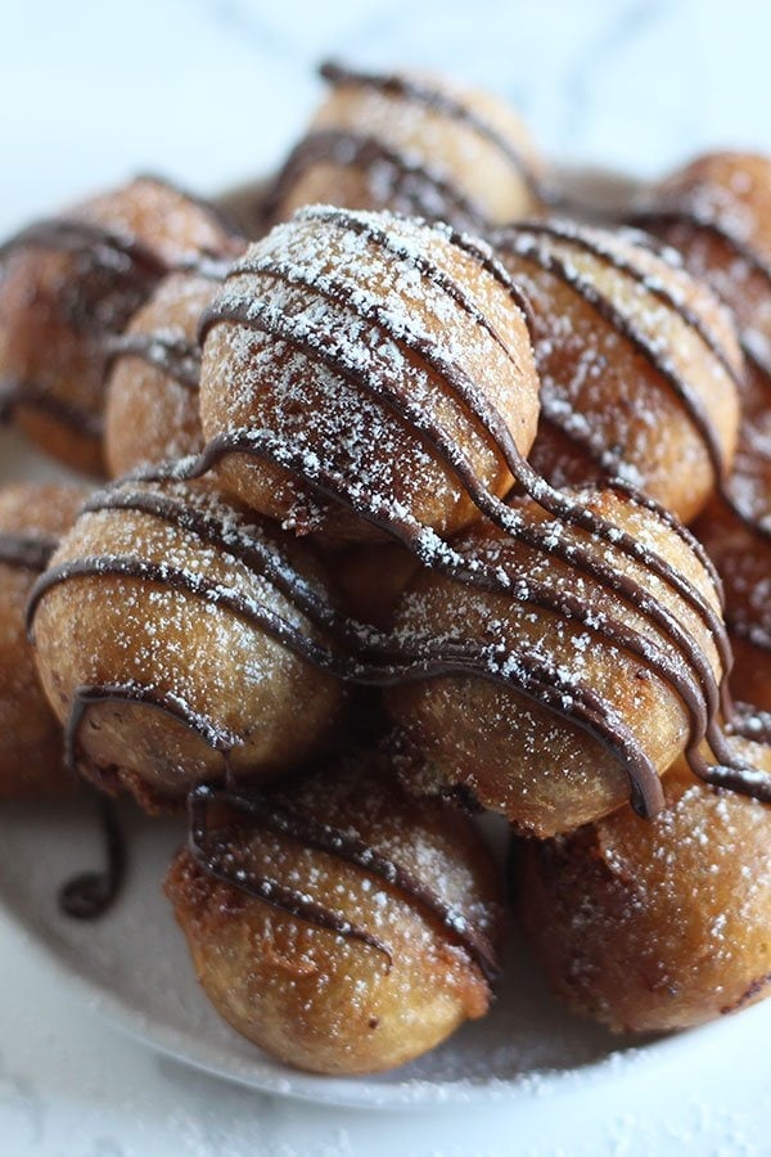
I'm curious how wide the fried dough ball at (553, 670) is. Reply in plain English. Something like 44 mm.
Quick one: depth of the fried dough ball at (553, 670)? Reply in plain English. Estimated at 231 mm.
